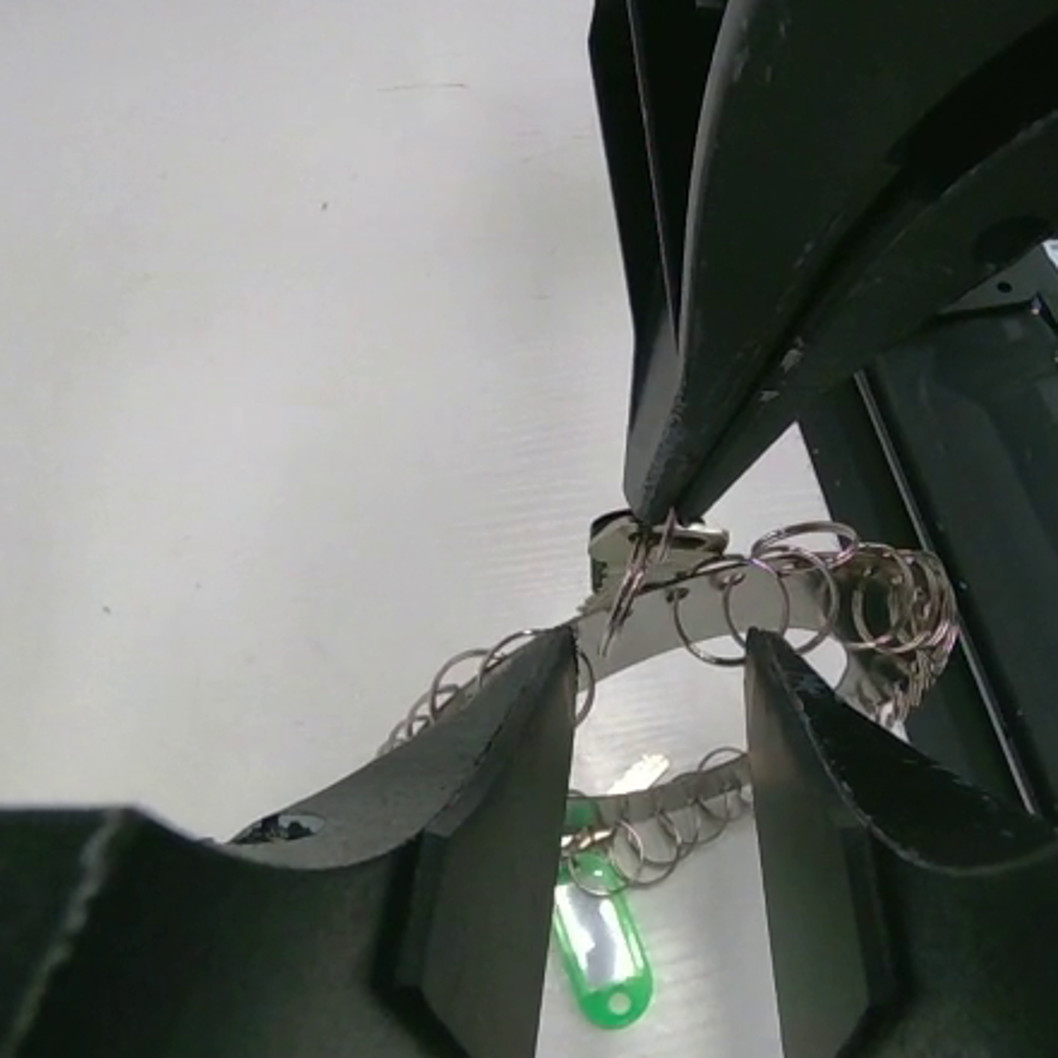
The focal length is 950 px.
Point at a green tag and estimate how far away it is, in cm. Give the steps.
Pixel: (608, 970)
Edges: (581, 888), (626, 1025)
Apparent span = √((626 − 581)² + (1025 − 888)²) = 144 px
Physical span ≈ 3.9 cm
Distance from the camera = focal length × physical span ÷ apparent span = 950 × 3.9 ÷ 144 = 25.7 cm
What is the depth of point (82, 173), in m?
0.442
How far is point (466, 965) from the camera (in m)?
0.080
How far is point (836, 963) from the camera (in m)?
0.082
